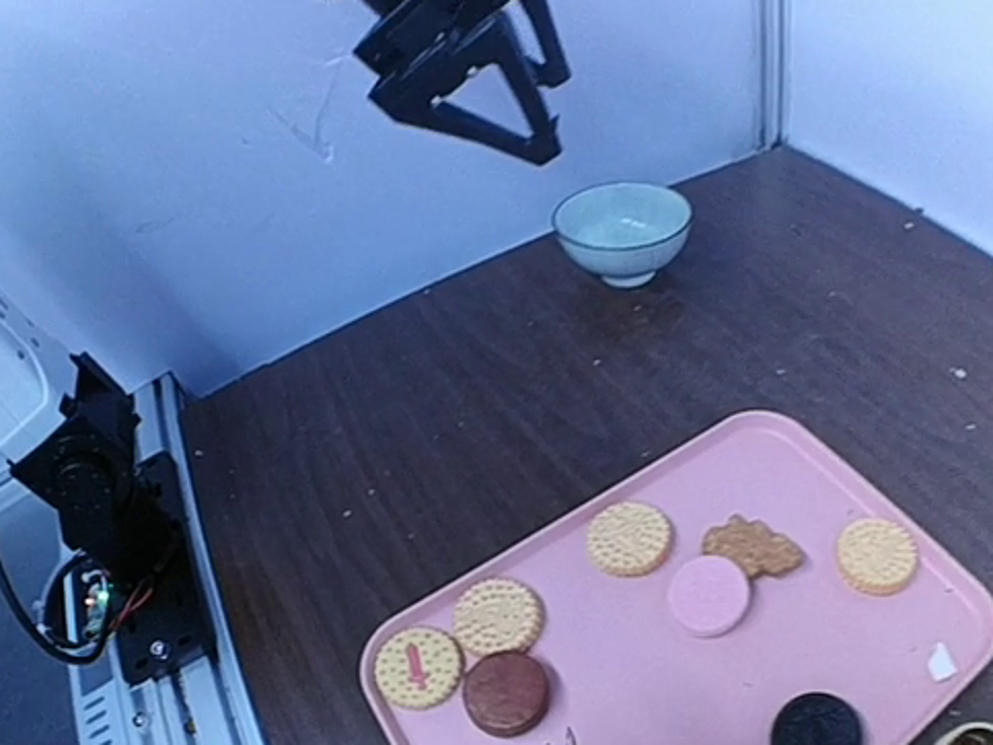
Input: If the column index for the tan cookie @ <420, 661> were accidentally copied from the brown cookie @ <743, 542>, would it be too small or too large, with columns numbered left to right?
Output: Too large.
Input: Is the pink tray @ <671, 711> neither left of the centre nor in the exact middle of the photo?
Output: Yes.
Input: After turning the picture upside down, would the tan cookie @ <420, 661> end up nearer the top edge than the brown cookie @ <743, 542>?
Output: Yes.
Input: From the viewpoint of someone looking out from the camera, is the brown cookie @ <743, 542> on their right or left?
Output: Right.
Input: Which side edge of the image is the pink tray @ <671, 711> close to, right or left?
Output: Right.
